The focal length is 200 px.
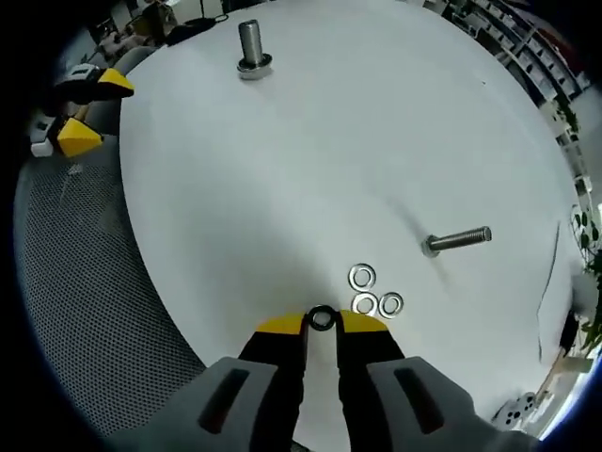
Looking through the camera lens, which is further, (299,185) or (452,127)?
(452,127)

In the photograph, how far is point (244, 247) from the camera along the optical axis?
0.429ft

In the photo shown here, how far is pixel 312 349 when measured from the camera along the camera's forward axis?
0.394ft

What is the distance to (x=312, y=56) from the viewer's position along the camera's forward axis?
0.17 m

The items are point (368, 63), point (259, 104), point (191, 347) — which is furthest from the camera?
point (368, 63)

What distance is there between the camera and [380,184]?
0.15 m

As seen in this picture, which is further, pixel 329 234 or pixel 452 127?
pixel 452 127

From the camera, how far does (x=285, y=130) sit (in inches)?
5.92

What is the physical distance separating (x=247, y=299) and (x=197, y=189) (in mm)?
93

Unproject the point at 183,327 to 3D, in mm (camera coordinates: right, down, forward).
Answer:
(-101, 79, 115)

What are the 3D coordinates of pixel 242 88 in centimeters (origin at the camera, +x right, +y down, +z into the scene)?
(-7.4, -14.1, 15.9)

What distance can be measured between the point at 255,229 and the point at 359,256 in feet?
0.24

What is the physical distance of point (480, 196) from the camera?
0.15 metres

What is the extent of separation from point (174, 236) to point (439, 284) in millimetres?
215

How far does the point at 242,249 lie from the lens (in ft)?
0.43

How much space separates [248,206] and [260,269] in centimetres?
4.5

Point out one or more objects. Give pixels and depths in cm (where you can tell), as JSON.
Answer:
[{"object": "dark-looking washer", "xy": [322, 318], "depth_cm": 12.4}, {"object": "mesh chair", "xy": [85, 282]}, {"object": "white table", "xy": [310, 160], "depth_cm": 14.6}]

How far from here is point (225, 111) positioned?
152mm
